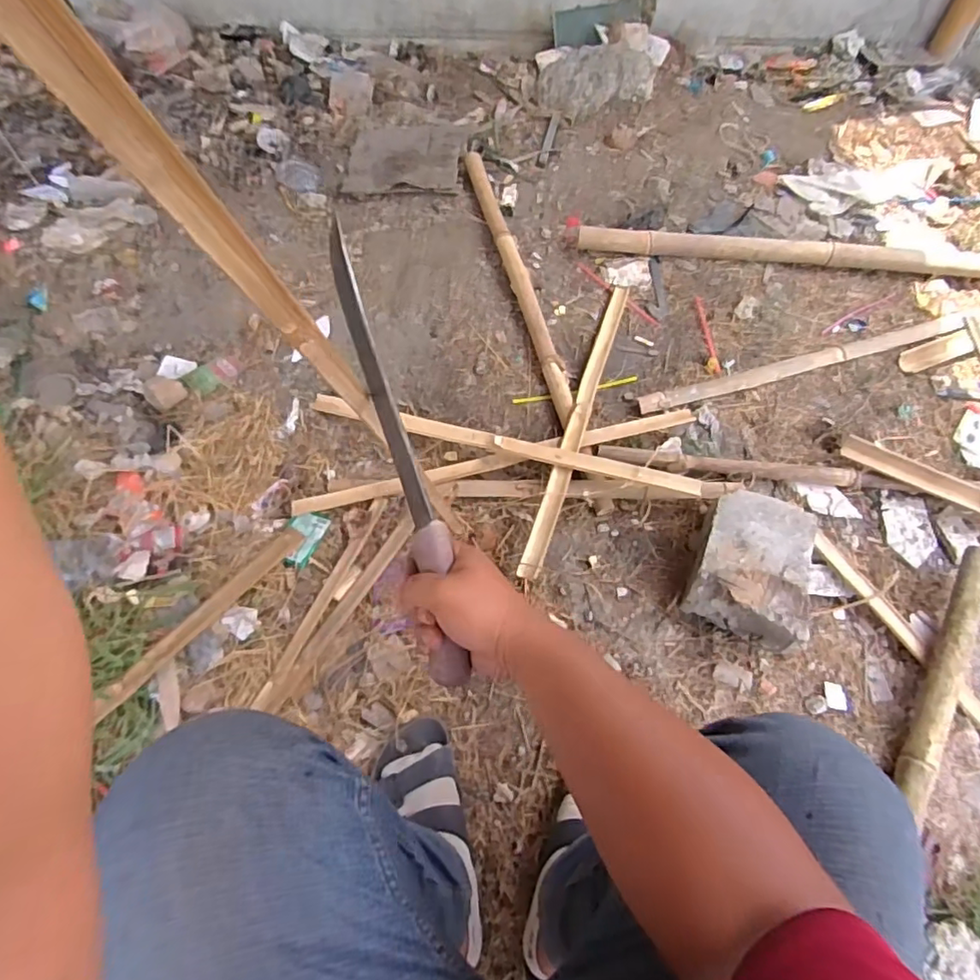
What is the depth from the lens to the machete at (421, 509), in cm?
48.3
